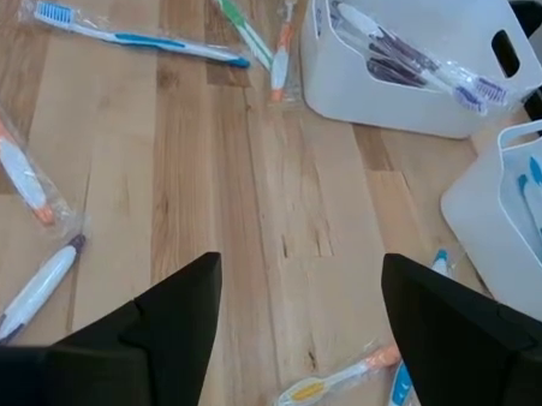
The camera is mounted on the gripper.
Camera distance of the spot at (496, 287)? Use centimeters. The camera is 30.1 cm from the spot at (496, 287).
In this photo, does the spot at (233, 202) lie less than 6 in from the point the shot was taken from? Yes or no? no
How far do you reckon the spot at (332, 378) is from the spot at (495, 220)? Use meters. It's about 0.163 m.
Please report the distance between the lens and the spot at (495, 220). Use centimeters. 28.5 cm.
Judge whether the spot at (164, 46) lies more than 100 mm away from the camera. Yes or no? yes
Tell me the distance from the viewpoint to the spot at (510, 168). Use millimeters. 343 mm, roughly.
